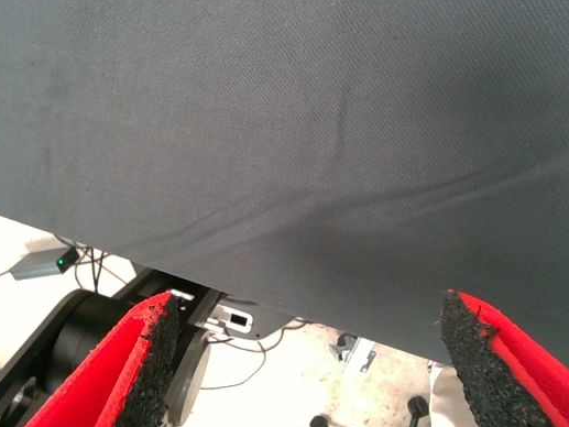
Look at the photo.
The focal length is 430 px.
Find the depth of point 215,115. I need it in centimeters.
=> 15.5 cm.
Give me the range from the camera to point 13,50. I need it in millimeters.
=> 156 mm or so.
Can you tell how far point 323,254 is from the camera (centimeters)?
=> 17.3 cm, roughly.
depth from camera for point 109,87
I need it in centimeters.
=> Approximately 15.7 cm.
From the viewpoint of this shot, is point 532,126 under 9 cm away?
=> no
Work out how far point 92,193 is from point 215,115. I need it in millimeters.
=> They're about 69 mm apart.
